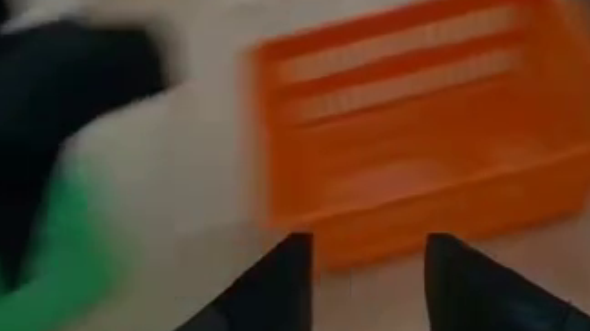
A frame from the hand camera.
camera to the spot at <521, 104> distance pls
I'd say 301 millimetres.
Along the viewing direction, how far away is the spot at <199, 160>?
Close to 337 millimetres.
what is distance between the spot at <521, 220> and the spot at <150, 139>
Straight line: 218 millimetres.
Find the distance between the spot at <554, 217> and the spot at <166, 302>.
Around 181 millimetres, point to point.
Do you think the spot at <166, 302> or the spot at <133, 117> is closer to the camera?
The nearer one is the spot at <166, 302>.
